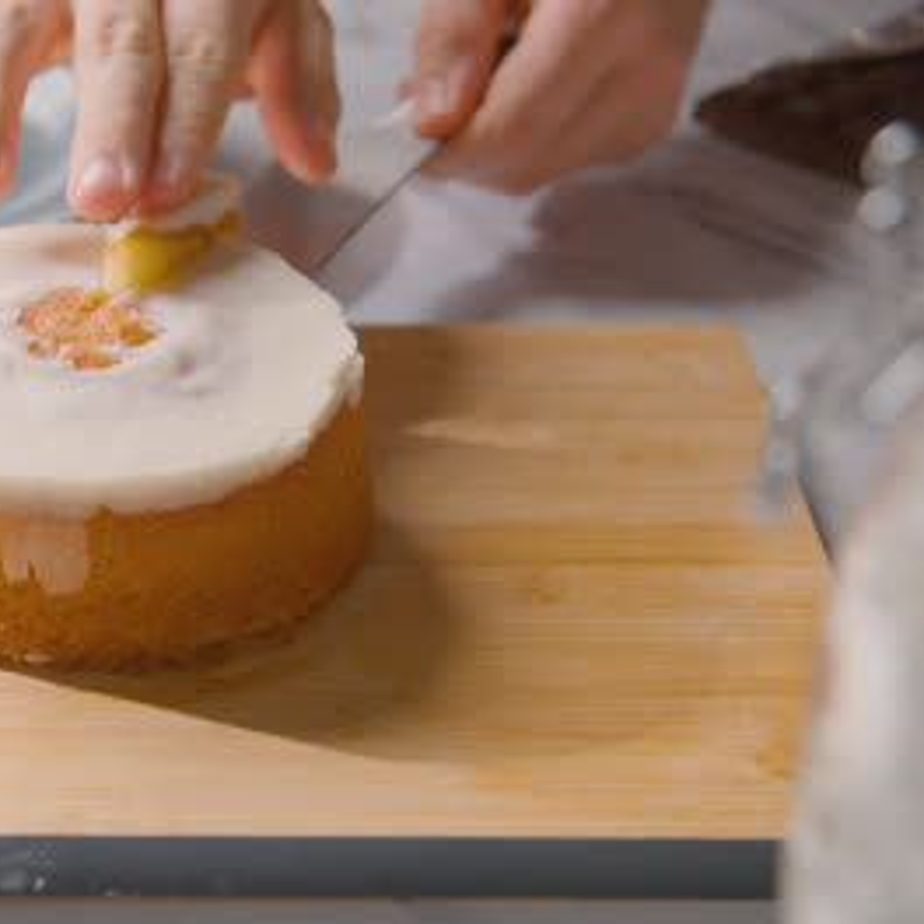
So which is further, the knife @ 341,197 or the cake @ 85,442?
The knife
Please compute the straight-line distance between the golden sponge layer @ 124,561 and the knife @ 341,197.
7.2 inches
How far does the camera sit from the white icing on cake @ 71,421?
24.9 inches
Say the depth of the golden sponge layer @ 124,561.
24.7 inches
